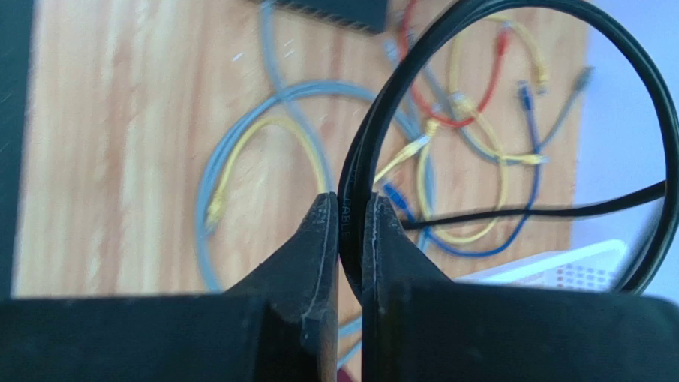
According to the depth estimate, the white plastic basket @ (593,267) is 66.1 centimeters from the camera.
